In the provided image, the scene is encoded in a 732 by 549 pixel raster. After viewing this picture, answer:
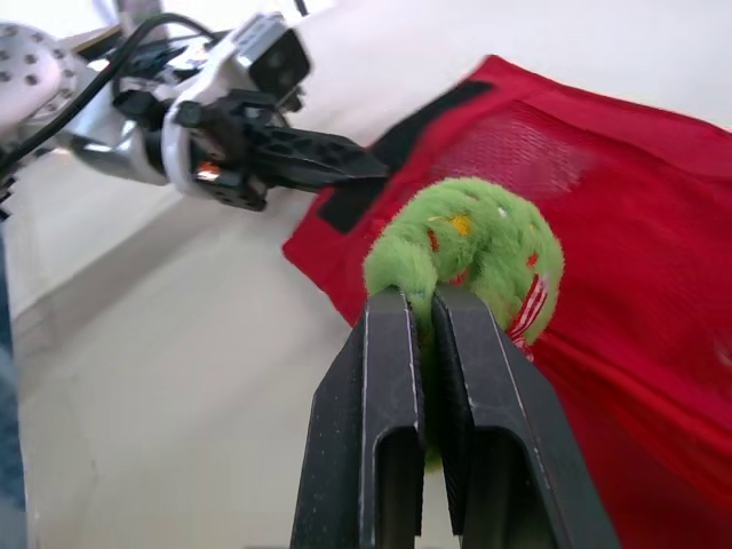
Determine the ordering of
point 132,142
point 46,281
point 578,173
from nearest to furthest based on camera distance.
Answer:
point 578,173 → point 132,142 → point 46,281

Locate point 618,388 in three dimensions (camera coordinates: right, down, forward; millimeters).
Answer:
(75, 34, 133)

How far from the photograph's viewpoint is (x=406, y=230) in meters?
0.105

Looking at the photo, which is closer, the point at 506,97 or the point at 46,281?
the point at 506,97

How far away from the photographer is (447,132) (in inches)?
9.12

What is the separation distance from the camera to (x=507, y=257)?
0.349 ft

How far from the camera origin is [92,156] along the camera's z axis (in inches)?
10.31

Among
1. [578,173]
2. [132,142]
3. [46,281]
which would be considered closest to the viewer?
[578,173]

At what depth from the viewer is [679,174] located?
176 mm

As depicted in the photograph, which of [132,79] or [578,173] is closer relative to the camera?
[578,173]

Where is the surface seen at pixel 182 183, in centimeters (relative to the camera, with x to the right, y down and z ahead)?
(-10.3, -5.1, 24.7)

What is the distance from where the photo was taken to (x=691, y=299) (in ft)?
0.474

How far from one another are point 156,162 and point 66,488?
170 millimetres

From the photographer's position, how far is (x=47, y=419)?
22.7 cm

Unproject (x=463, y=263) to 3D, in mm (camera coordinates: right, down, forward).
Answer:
(22, -3, 105)

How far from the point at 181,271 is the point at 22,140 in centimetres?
11.1

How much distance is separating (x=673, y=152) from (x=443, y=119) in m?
0.109

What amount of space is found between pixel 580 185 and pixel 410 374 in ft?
0.521

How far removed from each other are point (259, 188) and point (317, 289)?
7.4 cm

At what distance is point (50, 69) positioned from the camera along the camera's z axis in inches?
9.92

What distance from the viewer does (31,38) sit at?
253 mm

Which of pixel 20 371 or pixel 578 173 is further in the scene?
pixel 20 371
